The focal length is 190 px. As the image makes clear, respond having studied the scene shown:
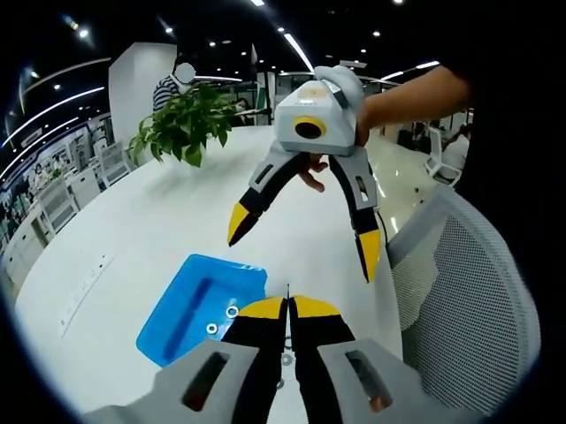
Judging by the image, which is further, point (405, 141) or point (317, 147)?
point (405, 141)

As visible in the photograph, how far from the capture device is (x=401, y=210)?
1.739 m

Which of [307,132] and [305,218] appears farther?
[305,218]

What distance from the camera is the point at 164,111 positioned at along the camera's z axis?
464 millimetres

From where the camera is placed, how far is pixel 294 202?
458 mm

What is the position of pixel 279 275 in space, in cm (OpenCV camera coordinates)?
(-1.2, 9.8, 28.3)

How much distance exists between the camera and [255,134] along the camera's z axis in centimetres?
123.5

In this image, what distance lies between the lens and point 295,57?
3.918m

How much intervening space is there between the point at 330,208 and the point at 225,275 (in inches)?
11.29

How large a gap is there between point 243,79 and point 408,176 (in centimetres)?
498.7

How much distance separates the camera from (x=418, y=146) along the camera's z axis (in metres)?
3.813

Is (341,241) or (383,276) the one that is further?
(341,241)

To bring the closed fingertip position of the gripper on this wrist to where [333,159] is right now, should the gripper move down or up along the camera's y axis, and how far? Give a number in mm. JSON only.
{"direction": "up", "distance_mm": 113}

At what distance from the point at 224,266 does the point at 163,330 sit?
13.1 cm

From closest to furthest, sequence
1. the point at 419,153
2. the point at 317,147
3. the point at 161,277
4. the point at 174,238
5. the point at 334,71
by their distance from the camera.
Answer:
the point at 334,71 → the point at 317,147 → the point at 161,277 → the point at 174,238 → the point at 419,153

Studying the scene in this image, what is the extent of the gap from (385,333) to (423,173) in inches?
136.05

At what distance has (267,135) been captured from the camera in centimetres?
118.4

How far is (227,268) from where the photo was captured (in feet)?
0.788

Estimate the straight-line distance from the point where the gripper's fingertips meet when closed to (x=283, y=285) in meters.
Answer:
0.159

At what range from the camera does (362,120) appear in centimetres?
20.4

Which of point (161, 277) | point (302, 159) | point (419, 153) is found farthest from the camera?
point (419, 153)

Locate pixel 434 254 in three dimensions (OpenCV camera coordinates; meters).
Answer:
(0.236, 0.067, 0.224)

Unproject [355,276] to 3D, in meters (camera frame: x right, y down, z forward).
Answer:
(0.110, 0.102, 0.272)

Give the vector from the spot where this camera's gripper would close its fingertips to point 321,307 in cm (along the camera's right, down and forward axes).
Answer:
(1.5, -0.8, -2.6)

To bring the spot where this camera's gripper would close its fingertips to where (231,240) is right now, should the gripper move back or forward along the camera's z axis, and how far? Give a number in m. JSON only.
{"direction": "forward", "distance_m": 0.090}

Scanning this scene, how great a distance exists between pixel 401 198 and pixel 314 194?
1.965 meters
